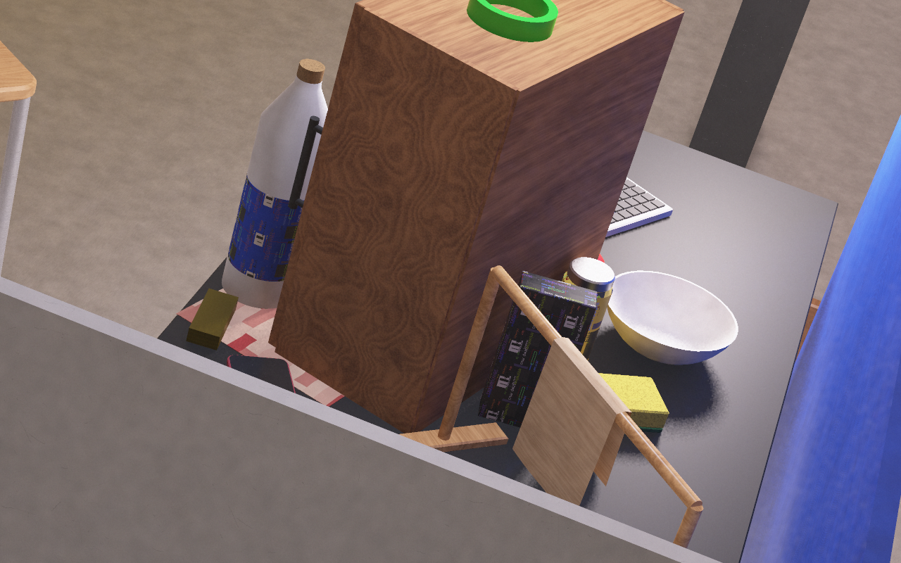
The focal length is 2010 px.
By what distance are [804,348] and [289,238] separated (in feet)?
3.489

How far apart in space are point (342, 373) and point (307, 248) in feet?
0.495

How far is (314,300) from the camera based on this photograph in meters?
2.289

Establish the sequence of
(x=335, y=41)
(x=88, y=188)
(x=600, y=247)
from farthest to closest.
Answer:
(x=335, y=41), (x=88, y=188), (x=600, y=247)

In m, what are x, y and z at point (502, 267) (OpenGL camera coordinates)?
(0.056, 0.015, -2.155)

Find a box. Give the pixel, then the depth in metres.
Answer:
(531, 346), 2.292 metres

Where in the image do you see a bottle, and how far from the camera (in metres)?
[272,191], 2.334 metres

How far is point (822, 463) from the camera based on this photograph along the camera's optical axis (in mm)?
2120

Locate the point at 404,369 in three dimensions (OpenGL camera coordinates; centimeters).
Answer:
(-5.2, -9.9, -225.0)

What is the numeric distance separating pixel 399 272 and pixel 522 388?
0.735ft

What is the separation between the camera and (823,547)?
1.809 metres

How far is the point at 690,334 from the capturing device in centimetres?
261.2

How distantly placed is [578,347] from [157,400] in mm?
771

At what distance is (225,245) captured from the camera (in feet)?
13.673

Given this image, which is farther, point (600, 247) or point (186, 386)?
point (600, 247)

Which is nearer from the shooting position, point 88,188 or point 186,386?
point 186,386

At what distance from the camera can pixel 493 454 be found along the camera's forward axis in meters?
2.292

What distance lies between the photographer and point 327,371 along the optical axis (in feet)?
7.591

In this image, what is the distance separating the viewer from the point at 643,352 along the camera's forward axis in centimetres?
252.2
